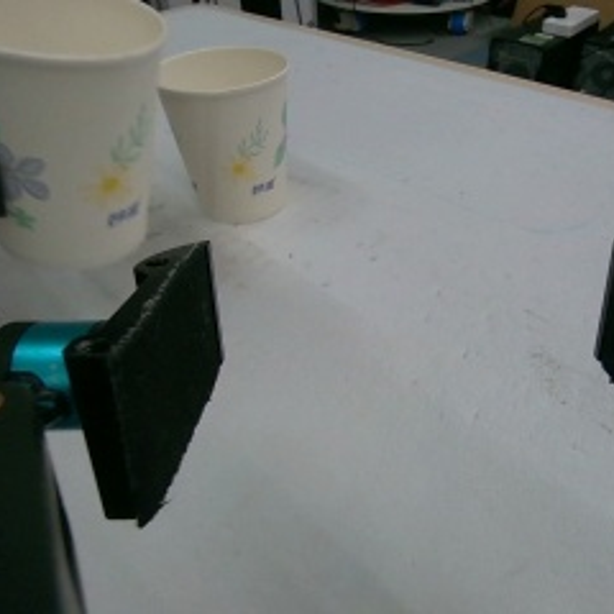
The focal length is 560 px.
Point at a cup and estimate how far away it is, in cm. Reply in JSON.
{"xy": [244, 121], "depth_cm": 28.0}
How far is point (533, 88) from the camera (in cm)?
48.2
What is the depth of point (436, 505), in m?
0.190
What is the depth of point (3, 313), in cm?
26.7
